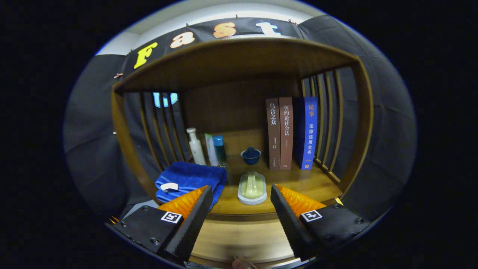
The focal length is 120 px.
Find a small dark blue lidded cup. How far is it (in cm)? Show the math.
Position in the image: (250, 155)
Edges: (244, 161), (259, 150)
Size in pixels = √((259 − 244)² + (161 − 150)²) = 19 px
Real size ≈ 7.2 cm
Depth = focal length × real size / size in pixels = 120 × 7.2 / 19 = 45.5 cm
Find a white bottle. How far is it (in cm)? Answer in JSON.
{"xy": [196, 146], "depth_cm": 44.6}
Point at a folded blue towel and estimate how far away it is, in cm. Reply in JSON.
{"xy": [190, 179], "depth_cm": 29.8}
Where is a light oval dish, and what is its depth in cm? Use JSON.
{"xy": [252, 188], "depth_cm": 27.0}
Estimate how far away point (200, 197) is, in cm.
10.6
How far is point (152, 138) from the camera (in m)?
0.30
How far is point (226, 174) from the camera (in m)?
0.39
